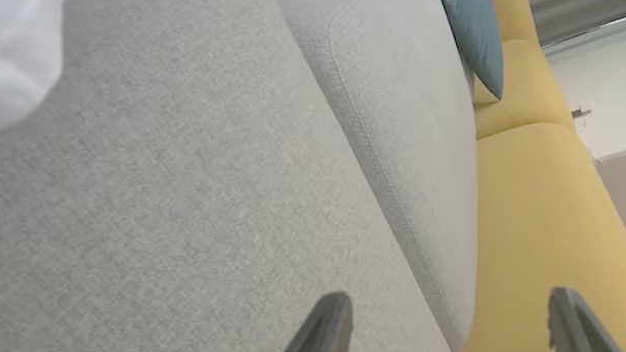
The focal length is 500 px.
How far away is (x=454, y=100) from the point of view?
1149 mm

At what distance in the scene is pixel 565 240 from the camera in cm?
97.2

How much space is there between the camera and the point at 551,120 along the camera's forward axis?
5.331ft

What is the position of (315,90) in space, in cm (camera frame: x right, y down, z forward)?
(0.4, -6.7, 42.9)

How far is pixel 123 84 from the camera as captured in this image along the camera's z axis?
22.9cm

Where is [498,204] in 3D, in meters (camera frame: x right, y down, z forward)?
(0.464, 0.063, 1.221)

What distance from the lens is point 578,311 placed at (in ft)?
0.281

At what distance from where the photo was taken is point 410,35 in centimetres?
89.6

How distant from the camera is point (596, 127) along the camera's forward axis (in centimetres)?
204.7

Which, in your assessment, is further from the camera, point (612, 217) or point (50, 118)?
point (612, 217)

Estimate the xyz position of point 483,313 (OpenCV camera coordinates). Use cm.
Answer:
(31.3, 25.5, 88.3)

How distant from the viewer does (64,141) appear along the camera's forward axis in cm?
19.6

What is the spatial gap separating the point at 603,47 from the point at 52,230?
348.6 cm

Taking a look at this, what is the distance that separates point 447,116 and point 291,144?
0.716m

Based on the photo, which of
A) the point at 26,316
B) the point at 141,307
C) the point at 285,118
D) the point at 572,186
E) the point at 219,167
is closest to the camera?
the point at 26,316

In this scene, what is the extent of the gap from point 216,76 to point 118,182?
0.102 meters

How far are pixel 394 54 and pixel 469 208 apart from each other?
37.6cm

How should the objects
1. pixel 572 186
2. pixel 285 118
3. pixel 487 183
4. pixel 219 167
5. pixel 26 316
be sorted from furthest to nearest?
pixel 487 183, pixel 572 186, pixel 285 118, pixel 219 167, pixel 26 316

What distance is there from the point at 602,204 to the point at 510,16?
1872 millimetres

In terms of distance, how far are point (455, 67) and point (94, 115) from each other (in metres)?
1.285

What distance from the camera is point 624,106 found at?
2.106 m

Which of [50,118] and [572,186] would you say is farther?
[572,186]

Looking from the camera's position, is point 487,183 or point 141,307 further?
point 487,183
